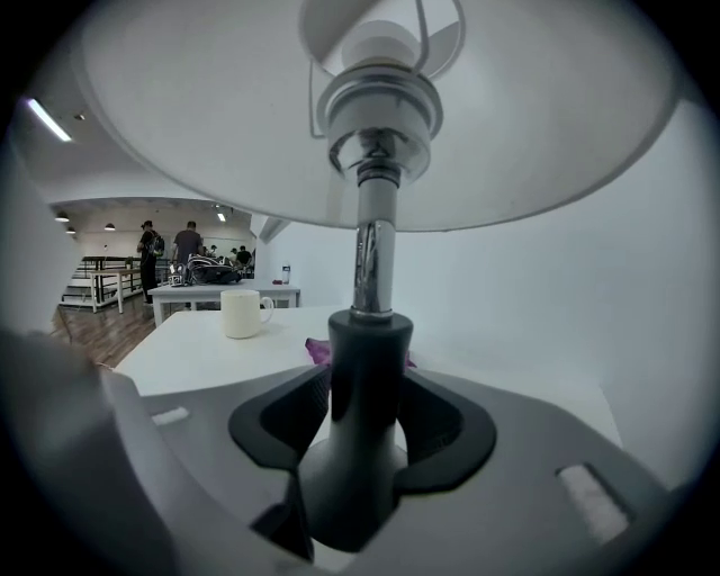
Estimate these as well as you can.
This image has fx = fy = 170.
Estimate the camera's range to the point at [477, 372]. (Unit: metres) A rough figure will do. 0.22 m
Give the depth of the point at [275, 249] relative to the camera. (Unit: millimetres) 2009 mm
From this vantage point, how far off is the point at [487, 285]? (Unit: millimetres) 265 mm
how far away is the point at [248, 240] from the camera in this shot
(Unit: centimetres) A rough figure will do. 363 cm
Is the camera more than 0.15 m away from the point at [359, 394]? no
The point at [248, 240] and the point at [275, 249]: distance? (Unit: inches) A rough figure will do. 96 in
